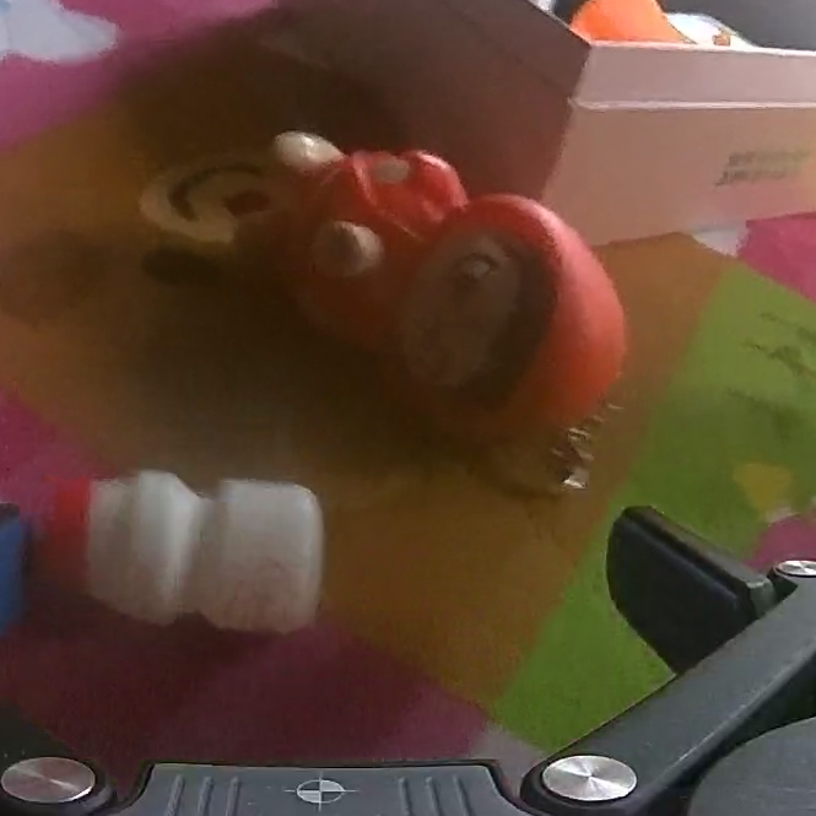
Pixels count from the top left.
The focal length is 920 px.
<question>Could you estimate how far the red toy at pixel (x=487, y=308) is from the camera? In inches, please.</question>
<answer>7.0</answer>
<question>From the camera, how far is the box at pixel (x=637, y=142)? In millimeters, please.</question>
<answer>251</answer>
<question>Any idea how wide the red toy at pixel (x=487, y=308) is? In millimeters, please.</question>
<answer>42</answer>
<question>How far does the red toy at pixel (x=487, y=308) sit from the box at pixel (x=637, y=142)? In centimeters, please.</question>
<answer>10.4</answer>
